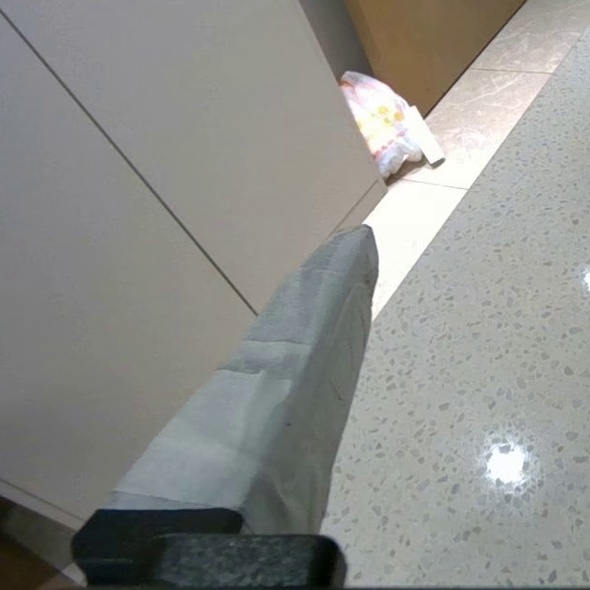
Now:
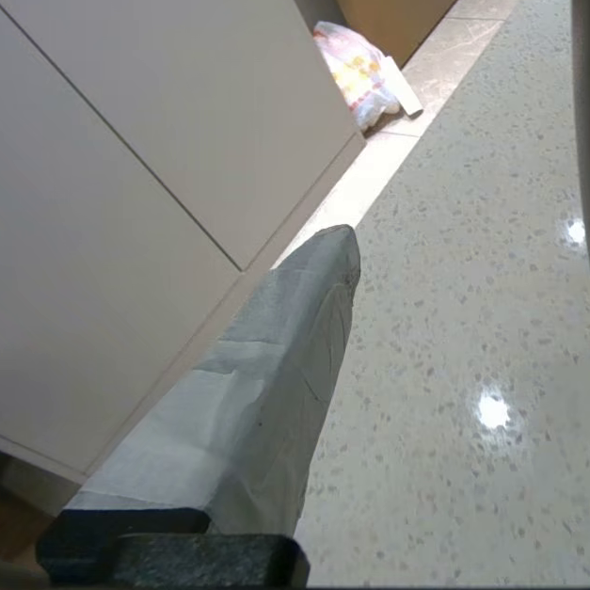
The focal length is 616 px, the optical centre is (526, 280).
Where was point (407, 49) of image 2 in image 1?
[431, 99]
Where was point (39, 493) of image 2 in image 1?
[40, 541]
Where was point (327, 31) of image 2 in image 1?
[354, 81]
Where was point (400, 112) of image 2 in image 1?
[422, 160]
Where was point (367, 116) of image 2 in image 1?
[389, 163]
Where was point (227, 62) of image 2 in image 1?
[254, 111]
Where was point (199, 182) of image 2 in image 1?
[220, 227]
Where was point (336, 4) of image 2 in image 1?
[364, 55]
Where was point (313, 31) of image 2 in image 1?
[340, 80]
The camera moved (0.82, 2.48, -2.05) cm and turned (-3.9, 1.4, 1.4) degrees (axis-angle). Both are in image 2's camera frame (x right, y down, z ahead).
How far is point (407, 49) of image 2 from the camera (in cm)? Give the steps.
Match in image 1: (431, 99)
Lens distortion: small
Without the rotation = (431, 99) rotated by (3.9, -1.4, -1.4) degrees = (408, 54)
Disparity in y = 54 − 49 = 5 px, too small to triangulate
Estimated depth ≈ 192.2 cm
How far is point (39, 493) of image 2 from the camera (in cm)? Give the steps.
Match in image 1: (40, 541)
Lens distortion: too large to triangulate
Estimated depth ≈ 125.1 cm
